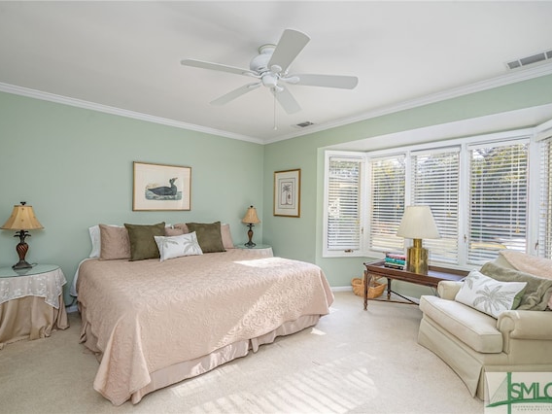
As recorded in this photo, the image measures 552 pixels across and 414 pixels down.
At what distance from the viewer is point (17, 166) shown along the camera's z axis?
3120 millimetres

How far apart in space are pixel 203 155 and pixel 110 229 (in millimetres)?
1835

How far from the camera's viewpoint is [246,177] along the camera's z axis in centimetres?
525

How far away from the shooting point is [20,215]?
9.29 feet

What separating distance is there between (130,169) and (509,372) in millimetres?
4439

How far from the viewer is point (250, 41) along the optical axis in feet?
7.18

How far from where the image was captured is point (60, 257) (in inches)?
133

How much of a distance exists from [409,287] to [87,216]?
443cm

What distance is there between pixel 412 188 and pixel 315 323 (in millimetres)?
2346

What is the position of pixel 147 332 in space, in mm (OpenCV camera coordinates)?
(-869, 849, 1926)

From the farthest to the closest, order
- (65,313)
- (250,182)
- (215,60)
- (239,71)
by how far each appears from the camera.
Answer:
(250,182)
(65,313)
(215,60)
(239,71)

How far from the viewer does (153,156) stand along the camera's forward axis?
4.12 m

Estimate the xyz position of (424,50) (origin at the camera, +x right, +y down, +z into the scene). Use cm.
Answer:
(118, -125, 231)

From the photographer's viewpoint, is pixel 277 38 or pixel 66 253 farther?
pixel 66 253

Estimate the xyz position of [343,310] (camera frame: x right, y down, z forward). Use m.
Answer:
(0.87, 1.33, 3.70)

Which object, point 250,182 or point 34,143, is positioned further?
point 250,182

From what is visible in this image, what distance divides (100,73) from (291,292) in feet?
9.26

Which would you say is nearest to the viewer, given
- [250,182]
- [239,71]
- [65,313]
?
[239,71]

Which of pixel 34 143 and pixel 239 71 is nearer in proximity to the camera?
pixel 239 71

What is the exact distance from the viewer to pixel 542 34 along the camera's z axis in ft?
6.89

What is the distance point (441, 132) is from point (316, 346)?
2893 mm

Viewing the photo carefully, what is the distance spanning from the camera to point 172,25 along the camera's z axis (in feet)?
6.64

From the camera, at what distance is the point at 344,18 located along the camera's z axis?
1925 mm
